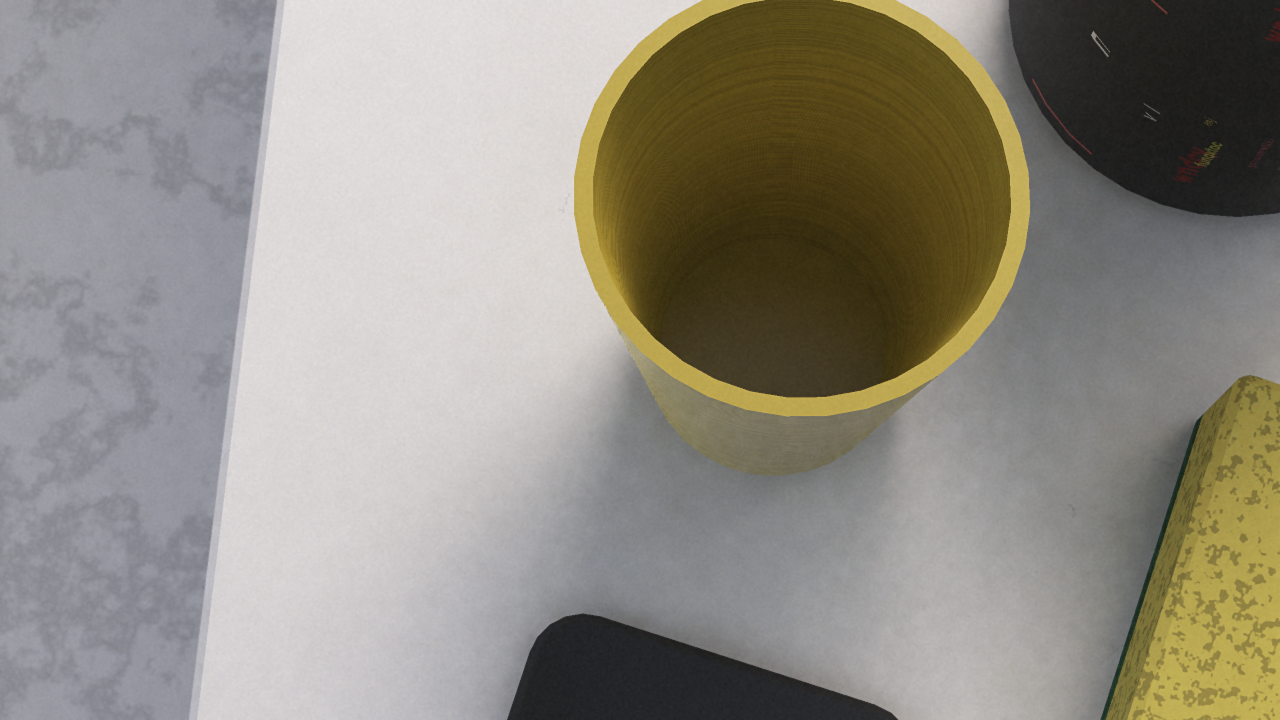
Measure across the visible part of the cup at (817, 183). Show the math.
True size ≈ 7.3 cm
Opposite edges: (627, 346), (969, 54)
Apparent size = √((969 − 627)² + (346 − 54)²) = 450 px
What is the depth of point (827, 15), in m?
0.409
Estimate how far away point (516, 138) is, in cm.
51.1
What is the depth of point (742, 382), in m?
0.494
